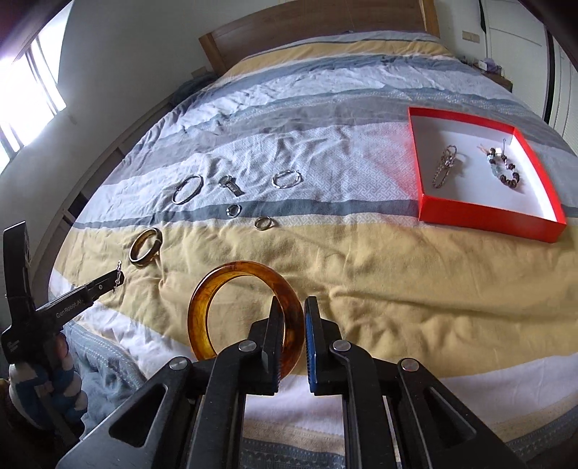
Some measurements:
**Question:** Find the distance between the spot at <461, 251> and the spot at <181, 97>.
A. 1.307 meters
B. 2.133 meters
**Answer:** B

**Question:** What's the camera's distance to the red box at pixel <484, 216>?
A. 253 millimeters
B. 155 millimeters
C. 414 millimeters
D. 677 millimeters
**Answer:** B

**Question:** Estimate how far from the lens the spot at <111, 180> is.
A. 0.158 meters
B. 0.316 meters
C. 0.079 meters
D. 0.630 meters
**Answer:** D

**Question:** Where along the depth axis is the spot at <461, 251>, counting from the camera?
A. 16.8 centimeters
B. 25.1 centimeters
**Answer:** A

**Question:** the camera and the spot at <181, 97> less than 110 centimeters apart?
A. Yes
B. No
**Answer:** B

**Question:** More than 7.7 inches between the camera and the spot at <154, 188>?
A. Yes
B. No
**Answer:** A

